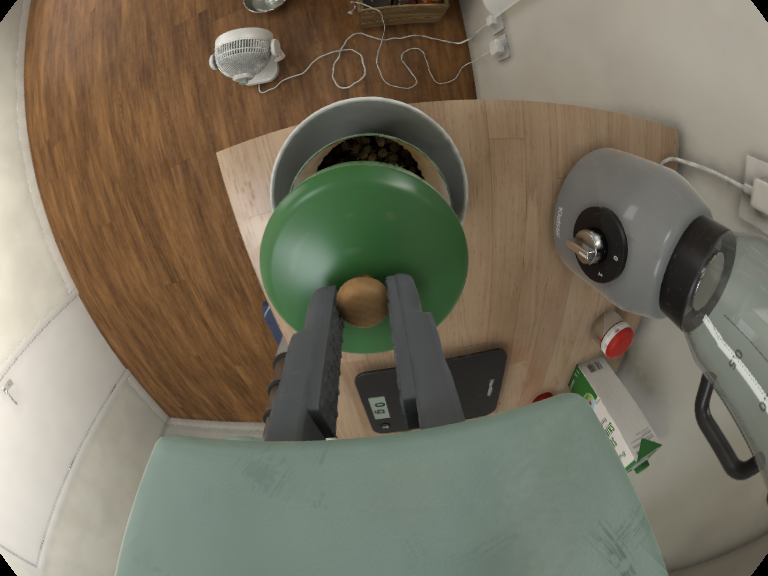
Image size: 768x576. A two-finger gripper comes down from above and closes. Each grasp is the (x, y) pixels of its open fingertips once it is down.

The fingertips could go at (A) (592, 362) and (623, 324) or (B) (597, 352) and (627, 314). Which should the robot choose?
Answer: B

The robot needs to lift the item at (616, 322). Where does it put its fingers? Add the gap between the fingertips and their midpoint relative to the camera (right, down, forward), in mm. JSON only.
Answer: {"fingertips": [[595, 351], [628, 315]], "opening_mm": 81, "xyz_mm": [368, 74, 345]}

